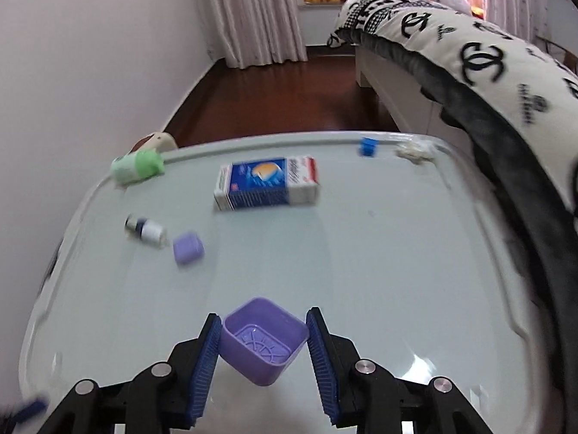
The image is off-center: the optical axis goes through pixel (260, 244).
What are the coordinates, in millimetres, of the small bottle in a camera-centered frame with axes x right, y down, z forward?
-147, -31, 302
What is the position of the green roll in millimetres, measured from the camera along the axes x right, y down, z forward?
-196, -134, 358
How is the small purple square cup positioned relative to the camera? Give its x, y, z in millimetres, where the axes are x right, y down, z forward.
0, 36, 110
